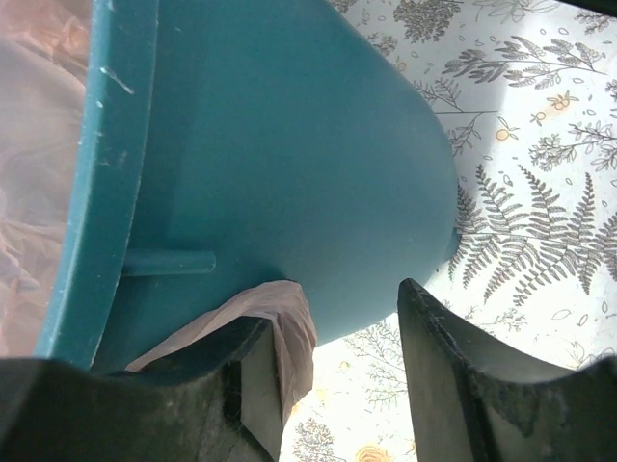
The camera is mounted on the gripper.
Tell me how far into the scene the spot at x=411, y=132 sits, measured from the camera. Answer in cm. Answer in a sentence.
The distance between the lens and the spot at x=411, y=132 is 19.5 cm.

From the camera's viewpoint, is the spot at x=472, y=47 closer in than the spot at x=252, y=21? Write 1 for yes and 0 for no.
0

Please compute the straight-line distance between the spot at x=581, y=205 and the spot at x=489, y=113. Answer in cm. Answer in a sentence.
The distance of the spot at x=581, y=205 from the spot at x=489, y=113 is about 9.3 cm.

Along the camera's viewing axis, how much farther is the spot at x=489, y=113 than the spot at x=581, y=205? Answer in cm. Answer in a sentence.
The range offset of the spot at x=489, y=113 beyond the spot at x=581, y=205 is 4.2 cm.

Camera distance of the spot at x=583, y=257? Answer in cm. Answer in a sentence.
From where the picture was taken, the spot at x=583, y=257 is about 25.2 cm away.

